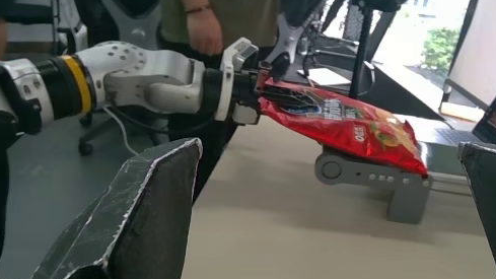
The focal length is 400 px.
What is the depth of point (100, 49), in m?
0.411
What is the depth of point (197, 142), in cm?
10.4
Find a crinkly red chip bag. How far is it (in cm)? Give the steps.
Location: (347, 125)
Endpoints: (263, 97), (417, 148)
Size in the image = √((417 - 263)² + (148 - 97)²) = 162 px
True size ≈ 18.3 cm
Distance from the camera = focal length · true size / size in the image = 400 · 18.3 / 162 = 45.2 cm
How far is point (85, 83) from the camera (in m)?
0.383
